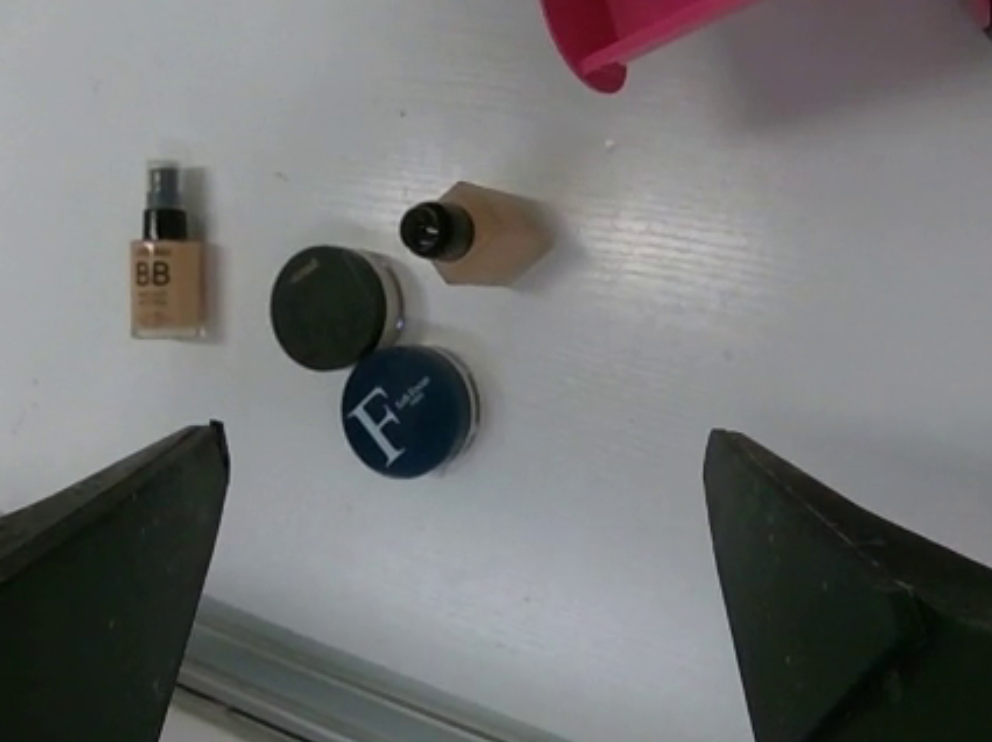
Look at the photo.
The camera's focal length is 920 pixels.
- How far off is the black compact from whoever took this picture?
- 0.441 m
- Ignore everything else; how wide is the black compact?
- 0.066 m
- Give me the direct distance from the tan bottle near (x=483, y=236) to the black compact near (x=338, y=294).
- 0.103 m
